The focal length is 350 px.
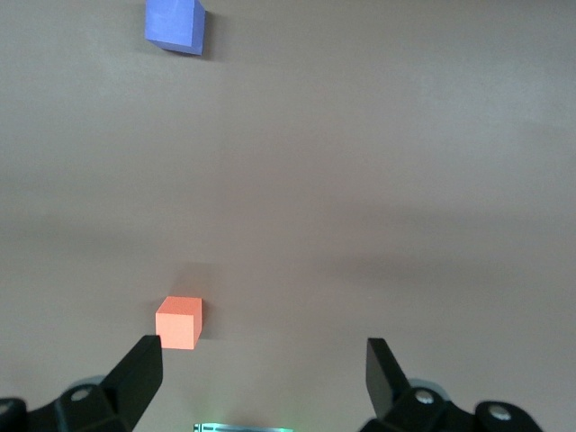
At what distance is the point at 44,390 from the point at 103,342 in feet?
0.518

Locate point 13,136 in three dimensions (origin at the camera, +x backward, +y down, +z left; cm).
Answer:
(-52.5, -12.4, 42.1)

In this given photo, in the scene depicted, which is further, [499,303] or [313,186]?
[499,303]

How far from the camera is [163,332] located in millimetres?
555

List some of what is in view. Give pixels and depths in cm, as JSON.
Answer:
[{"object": "purple block", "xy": [175, 22], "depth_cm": 44.0}, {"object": "orange block", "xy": [179, 322], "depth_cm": 55.2}]

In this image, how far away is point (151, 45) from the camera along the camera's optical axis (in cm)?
49.8

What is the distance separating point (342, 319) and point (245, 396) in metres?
0.245

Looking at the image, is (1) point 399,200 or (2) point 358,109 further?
(1) point 399,200

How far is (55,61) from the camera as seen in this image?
1.640 ft

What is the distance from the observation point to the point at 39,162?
537mm

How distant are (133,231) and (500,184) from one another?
23.97 inches

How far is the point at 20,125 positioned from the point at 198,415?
23.34 inches

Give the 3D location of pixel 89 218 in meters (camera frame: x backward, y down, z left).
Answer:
(-0.563, 0.001, 0.327)

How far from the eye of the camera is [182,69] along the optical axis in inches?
20.01

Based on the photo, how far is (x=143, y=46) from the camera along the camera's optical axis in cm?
49.8

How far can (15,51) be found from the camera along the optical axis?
49.5 cm

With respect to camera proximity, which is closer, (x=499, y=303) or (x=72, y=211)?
(x=72, y=211)

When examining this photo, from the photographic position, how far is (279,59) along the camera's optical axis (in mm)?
509
